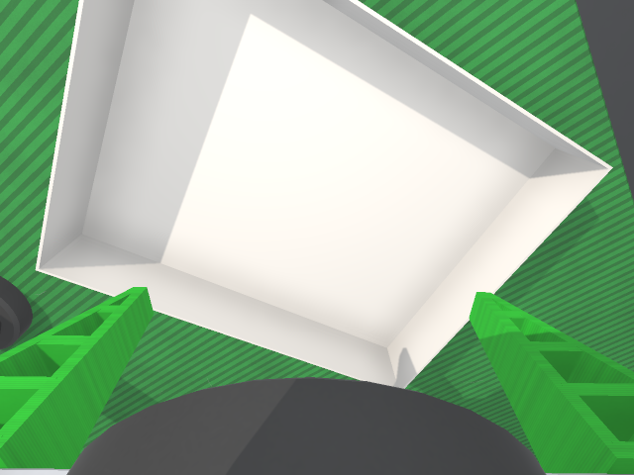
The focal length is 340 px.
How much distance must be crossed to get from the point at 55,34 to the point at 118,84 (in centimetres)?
4.5

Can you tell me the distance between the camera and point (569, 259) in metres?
0.321

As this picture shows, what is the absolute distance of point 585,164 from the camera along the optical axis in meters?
0.236

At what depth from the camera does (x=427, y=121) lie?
254 millimetres

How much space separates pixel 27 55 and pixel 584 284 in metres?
0.499

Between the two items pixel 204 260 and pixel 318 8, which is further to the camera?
pixel 204 260

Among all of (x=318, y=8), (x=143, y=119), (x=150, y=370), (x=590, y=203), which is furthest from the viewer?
(x=150, y=370)

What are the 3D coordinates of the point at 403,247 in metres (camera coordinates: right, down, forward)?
(0.078, 0.009, 0.306)

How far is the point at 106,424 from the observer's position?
1.371 feet

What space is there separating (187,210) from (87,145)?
8.1 centimetres

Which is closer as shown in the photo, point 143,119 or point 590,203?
point 143,119

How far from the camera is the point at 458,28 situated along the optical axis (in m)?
0.229

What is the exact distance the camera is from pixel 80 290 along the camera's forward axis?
322 millimetres

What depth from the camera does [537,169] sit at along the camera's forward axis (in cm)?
27.4

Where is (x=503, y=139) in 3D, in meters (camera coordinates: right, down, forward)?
(0.143, -0.076, 0.262)

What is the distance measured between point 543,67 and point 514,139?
0.163 ft

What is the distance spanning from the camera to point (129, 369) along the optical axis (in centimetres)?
37.4

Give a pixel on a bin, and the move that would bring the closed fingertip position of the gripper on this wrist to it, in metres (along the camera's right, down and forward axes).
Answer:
[296, 177], offset (-0.015, -0.069, 0.159)
